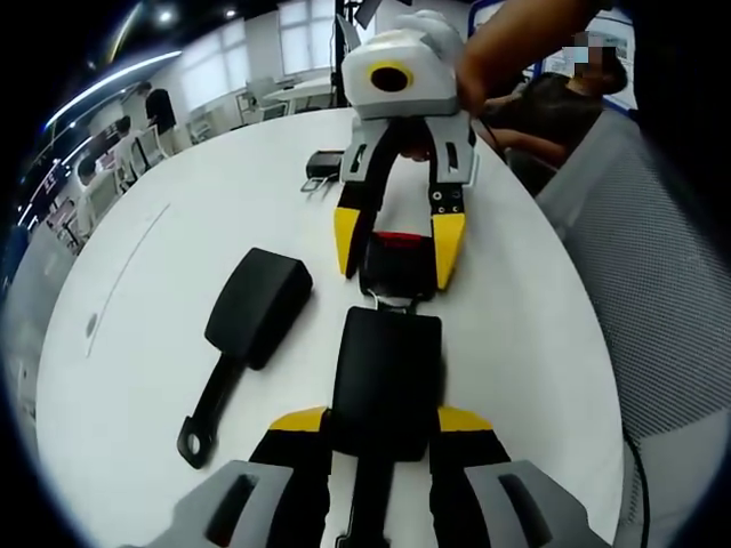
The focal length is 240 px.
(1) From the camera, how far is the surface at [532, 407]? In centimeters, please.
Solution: 11.3 cm, roughly.
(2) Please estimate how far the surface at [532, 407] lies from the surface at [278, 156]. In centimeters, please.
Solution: Just about 44.0 cm.
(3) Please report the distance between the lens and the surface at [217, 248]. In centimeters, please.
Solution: Somewhere near 20.3 cm.
